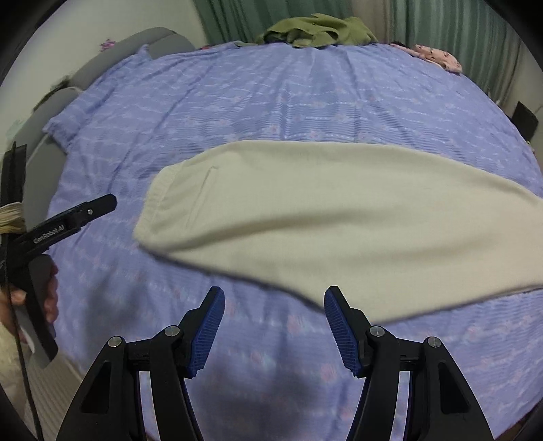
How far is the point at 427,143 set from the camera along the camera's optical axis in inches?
11.54

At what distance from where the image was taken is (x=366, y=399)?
38 mm

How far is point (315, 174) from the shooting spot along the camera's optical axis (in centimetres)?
29.0

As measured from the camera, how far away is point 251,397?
0.191m

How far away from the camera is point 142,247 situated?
0.311 metres

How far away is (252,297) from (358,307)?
12.5 cm

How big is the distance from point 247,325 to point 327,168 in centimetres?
24.0

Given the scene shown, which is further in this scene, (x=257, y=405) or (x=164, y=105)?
(x=164, y=105)

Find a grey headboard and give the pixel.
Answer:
[102, 64]

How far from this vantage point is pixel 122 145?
1.398 feet

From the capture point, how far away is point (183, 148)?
386mm

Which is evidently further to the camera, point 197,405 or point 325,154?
point 325,154

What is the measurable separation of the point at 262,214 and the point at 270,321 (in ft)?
0.427

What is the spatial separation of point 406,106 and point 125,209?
0.675 m

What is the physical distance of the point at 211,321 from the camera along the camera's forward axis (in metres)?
0.086

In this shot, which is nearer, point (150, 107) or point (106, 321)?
point (106, 321)

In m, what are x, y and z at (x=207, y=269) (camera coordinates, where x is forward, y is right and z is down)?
(0.273, -0.092, 0.049)

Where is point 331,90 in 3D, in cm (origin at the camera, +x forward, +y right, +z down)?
(39.5, 13.4, -33.4)

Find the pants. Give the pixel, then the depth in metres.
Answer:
(339,217), 0.253 metres
